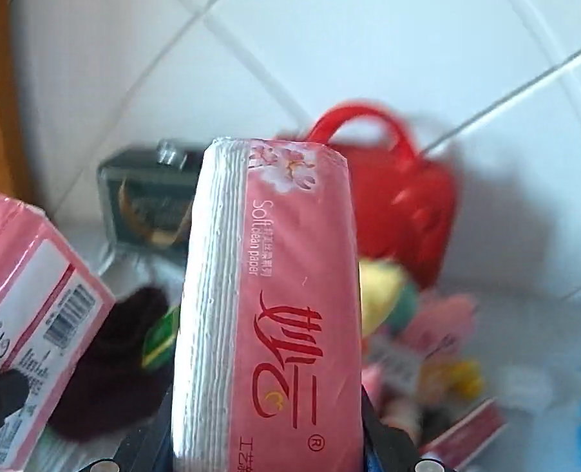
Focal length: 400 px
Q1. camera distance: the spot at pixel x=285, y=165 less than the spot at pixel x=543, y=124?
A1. Yes.

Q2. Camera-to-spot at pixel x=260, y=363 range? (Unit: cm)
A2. 8.9 centimetres.

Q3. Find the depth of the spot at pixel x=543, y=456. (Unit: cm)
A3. 36.8 centimetres.

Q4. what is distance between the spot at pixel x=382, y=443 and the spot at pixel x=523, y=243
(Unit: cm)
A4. 69.7 centimetres.

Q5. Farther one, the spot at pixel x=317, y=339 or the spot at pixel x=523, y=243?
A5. The spot at pixel x=523, y=243.

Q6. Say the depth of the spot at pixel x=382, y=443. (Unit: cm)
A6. 8.2 centimetres.

